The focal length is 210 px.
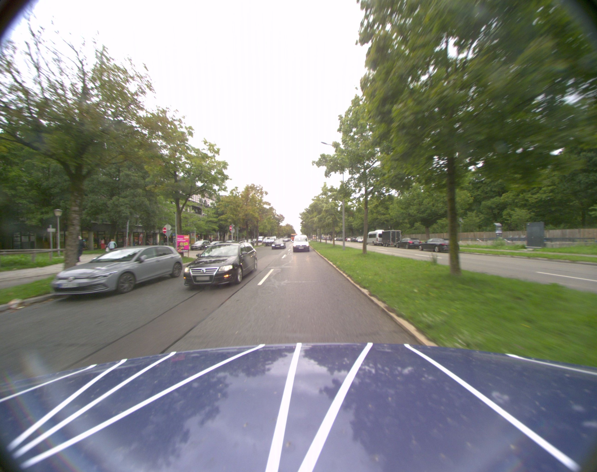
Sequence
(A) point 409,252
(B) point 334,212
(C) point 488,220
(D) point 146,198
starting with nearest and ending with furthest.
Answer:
1. (A) point 409,252
2. (B) point 334,212
3. (D) point 146,198
4. (C) point 488,220

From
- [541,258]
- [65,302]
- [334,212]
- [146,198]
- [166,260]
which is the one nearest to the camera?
[65,302]

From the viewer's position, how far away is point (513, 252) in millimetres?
16100

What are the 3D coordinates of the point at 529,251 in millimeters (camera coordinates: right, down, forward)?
(18542, 1022, 16923)

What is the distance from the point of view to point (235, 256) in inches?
343

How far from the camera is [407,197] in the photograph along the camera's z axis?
34807mm

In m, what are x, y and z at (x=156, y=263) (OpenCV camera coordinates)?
(-5.50, 0.95, 8.03)

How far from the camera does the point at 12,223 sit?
26.7 meters

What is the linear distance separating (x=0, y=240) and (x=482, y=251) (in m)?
65.0

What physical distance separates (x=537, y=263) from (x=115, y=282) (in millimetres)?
19899

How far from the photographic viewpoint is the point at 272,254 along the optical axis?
832 inches

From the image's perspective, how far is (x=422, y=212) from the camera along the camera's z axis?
33.7m

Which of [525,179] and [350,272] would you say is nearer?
[525,179]

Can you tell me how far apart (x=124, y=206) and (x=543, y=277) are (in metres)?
31.5

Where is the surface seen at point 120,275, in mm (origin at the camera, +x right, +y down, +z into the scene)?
(-5498, 1150, 6433)

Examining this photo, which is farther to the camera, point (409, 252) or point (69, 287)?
point (409, 252)

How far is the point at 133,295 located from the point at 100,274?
46.8 inches

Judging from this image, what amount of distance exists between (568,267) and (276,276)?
1456 cm

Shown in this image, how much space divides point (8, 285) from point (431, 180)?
15.6 meters

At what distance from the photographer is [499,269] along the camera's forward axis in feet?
31.6

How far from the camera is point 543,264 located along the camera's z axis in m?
11.3

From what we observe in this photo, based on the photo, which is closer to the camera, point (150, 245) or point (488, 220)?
point (150, 245)

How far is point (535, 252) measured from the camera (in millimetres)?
14639
